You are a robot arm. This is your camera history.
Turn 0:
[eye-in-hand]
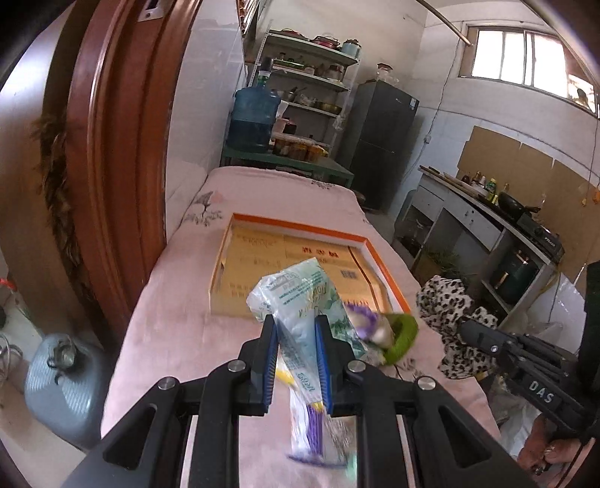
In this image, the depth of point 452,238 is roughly 1.460 meters.
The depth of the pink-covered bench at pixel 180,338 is 0.231 meters.
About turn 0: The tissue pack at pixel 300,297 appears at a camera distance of 0.127 meters.
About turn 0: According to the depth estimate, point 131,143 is 0.195 meters from the camera.
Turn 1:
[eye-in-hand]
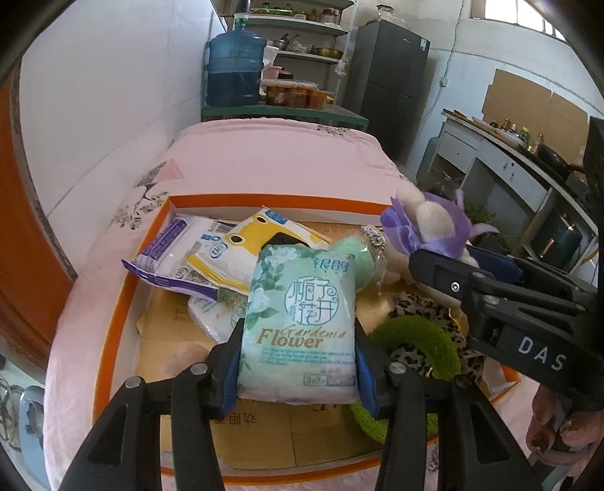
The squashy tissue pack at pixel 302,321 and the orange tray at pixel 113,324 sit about 0.119 meters from each other.
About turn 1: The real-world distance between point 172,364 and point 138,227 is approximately 0.190 meters.
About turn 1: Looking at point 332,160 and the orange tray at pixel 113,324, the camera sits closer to the orange tray at pixel 113,324.
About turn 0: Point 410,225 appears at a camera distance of 1.712 meters.
